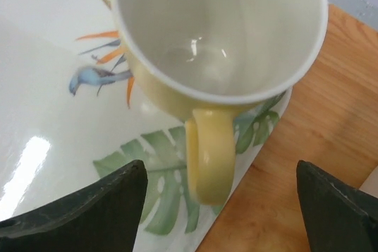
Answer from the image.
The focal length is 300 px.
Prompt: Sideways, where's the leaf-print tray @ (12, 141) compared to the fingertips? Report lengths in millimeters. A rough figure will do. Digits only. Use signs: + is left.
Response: 121

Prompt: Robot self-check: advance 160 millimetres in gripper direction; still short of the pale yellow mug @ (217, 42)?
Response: no

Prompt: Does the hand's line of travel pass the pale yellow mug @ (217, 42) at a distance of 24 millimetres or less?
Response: yes

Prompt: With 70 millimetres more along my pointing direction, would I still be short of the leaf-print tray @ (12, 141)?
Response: no

